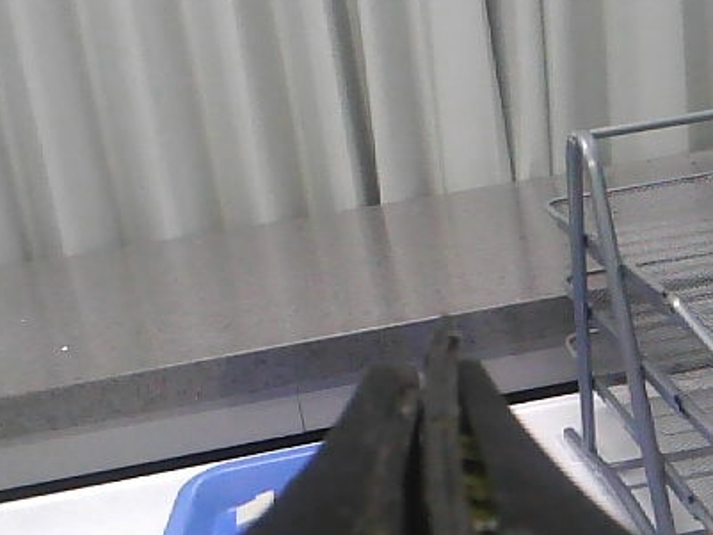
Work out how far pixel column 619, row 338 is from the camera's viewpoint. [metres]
0.49
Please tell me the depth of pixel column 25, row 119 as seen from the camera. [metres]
1.34
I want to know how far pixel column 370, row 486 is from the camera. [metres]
0.08
